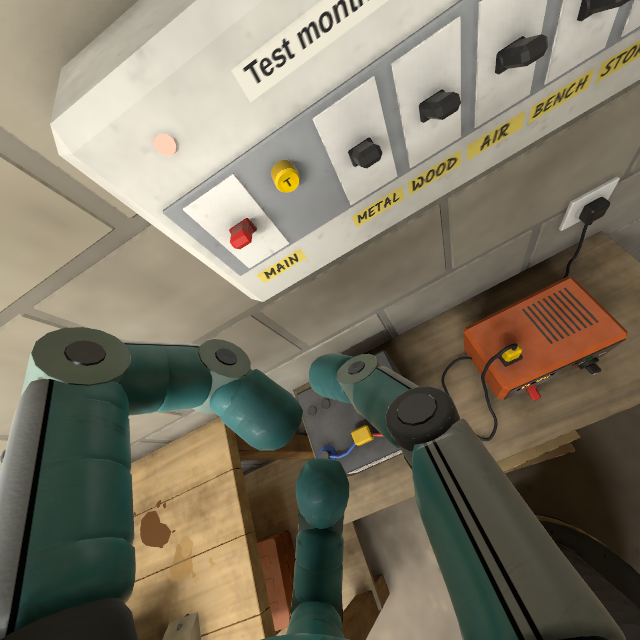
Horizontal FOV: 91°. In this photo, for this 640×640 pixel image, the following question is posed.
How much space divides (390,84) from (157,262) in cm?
30.5

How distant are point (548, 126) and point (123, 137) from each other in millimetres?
334

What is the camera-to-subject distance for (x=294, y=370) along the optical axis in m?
0.76

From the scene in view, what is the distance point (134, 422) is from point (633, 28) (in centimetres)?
90.4

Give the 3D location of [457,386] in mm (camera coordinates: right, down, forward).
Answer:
(313, 152, 710)

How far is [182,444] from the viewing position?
2.779 feet

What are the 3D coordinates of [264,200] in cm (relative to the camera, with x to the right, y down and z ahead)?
(-4.1, -8.9, 23.3)

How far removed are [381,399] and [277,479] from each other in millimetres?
1511

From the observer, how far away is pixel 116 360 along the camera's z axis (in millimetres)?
70

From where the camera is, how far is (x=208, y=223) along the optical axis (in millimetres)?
230

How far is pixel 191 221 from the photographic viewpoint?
0.23 meters

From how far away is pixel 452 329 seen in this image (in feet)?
2.50

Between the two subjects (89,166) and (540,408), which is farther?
(540,408)

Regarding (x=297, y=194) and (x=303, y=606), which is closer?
(x=303, y=606)

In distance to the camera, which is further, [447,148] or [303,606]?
[447,148]

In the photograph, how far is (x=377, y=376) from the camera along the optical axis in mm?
100

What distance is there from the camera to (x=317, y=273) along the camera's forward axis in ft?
1.63

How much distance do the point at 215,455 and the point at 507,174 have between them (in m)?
0.85

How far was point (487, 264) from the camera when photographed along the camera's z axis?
2.165ft

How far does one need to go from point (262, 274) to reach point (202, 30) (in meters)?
0.18

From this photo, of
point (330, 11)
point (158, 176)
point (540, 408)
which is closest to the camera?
point (330, 11)

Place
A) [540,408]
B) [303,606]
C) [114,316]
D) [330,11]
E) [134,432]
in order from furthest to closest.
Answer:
[134,432]
[540,408]
[114,316]
[330,11]
[303,606]

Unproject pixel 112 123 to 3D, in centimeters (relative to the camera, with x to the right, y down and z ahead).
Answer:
(-11.2, -10.6, 16.8)
